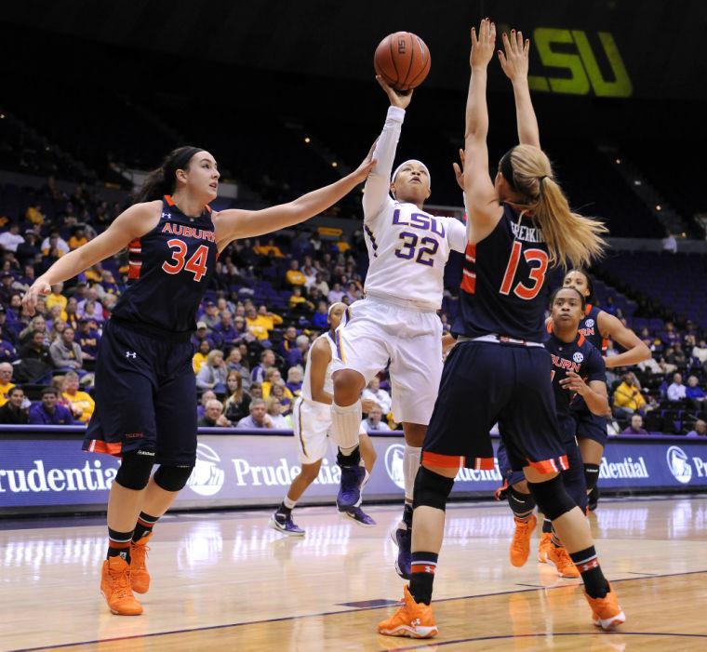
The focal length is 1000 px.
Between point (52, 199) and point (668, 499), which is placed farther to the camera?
point (52, 199)

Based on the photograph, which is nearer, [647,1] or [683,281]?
[647,1]

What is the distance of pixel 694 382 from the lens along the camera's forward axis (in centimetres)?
1938

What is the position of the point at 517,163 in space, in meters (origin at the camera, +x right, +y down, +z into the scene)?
(0.72, -0.71, 4.37)

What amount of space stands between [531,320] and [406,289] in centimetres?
138

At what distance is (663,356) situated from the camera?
21734mm

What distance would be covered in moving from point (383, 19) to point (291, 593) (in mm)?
19312

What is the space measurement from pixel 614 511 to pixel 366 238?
6.58m

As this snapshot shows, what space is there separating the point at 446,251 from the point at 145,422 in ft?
7.09

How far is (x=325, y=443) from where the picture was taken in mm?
8297

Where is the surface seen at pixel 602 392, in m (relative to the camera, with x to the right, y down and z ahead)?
(1.60, 0.43, 6.43)

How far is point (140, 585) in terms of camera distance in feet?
16.2

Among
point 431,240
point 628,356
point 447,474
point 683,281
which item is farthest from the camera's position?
point 683,281

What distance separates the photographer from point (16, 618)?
4461mm

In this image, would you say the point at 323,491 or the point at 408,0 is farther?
the point at 408,0

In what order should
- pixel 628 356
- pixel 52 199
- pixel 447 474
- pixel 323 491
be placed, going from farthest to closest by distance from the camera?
pixel 52 199 → pixel 323 491 → pixel 628 356 → pixel 447 474

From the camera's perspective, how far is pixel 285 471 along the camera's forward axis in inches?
424

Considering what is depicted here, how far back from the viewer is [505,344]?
430 cm

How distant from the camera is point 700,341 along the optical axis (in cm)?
2353

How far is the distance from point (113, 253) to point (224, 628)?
5.95 ft

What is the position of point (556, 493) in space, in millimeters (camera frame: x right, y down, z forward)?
(897, 739, 4410)

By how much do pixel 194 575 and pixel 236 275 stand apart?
13437 millimetres

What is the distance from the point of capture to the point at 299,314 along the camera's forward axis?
18375 mm
